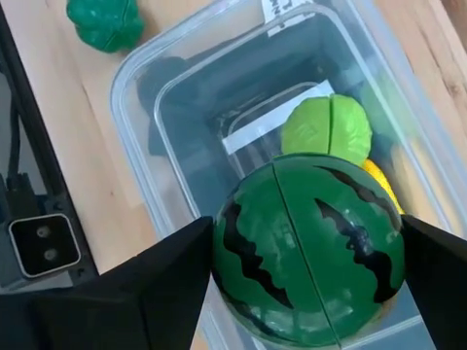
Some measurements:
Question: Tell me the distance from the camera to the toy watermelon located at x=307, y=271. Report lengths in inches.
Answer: 3.1in

